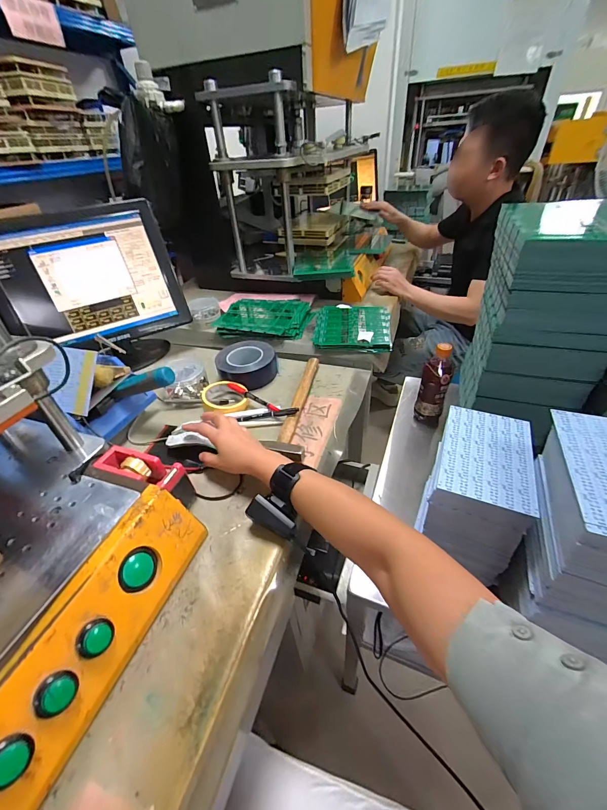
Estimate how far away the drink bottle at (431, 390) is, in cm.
72.1
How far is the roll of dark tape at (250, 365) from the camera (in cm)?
74.8
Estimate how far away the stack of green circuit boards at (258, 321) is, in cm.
97.4
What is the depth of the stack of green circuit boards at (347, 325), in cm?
90.4
